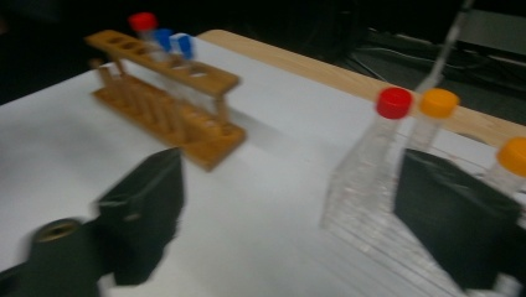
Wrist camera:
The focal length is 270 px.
Suppose the camera were aimed squarely at the red cap seen at (395, 98). Which way, left or right, should it pan to center the orange cap seen at (511, 152)?
A: right
B: left
A
If you stood behind the camera looking the way it points, which hand would be on the side of the orange cap seen at (511, 152): right or left?
A: left
B: right
B
